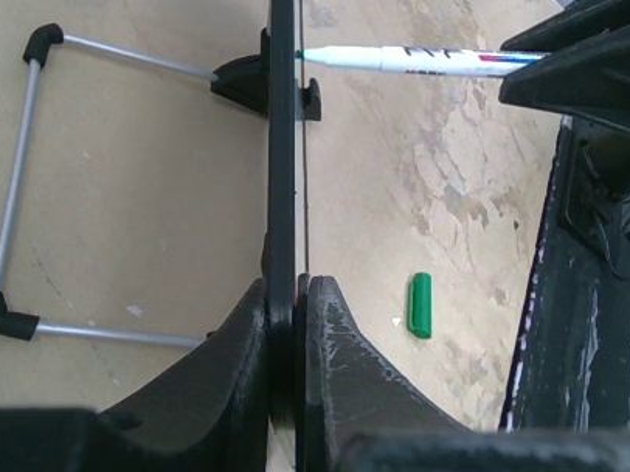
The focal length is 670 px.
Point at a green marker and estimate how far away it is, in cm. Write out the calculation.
Pixel: (422, 283)
Endpoints: (418, 274), (418, 337)
Size in the image = 337 - 274 = 63 px
Physical size ≈ 4.0 cm
Depth = focal length · physical size / size in the image = 670 · 4.0 / 63 = 42.5 cm
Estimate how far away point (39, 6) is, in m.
0.348
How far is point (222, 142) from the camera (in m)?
0.384
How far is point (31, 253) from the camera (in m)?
0.291
